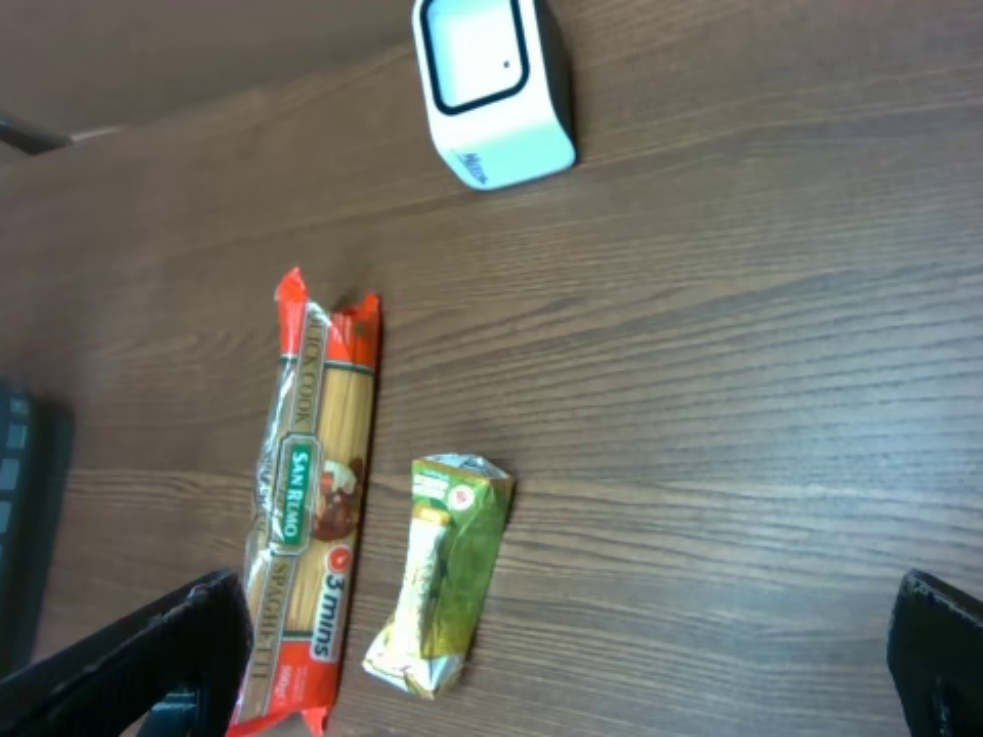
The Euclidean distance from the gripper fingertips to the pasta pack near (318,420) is 39cm.
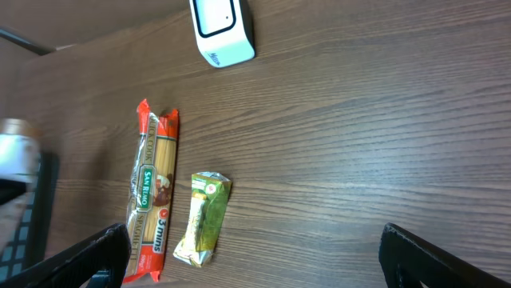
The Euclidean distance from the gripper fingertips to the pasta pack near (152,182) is 39cm.
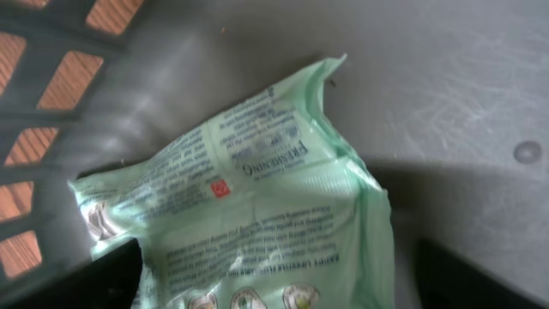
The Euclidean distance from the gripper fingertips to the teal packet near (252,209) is 2cm.
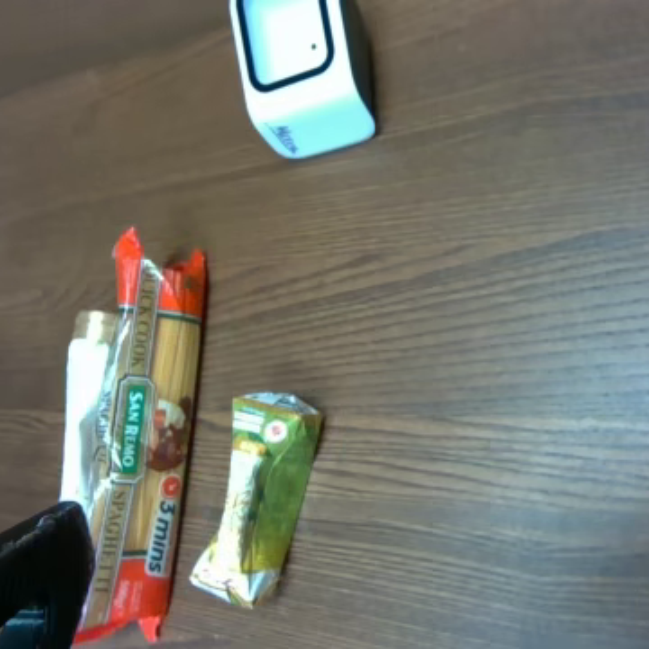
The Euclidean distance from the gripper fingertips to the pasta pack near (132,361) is 39cm.
